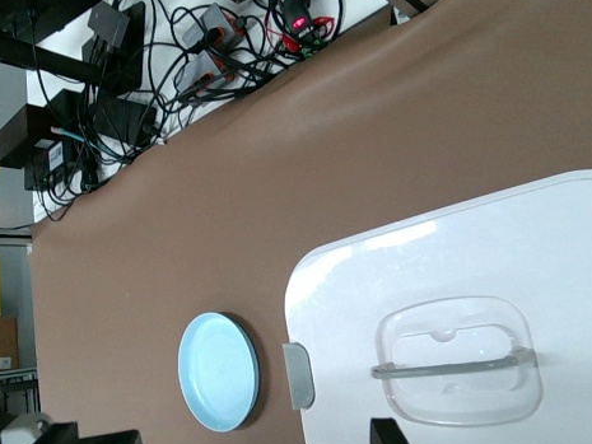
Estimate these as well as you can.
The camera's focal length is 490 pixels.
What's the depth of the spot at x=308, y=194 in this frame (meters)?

0.682 m

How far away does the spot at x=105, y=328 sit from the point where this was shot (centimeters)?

99.9 cm

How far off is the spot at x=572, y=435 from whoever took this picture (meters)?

0.332 m

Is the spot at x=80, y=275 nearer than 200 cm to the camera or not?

Yep

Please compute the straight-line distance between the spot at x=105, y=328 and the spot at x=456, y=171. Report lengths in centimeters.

78.0 cm

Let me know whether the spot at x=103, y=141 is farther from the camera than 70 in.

Nope

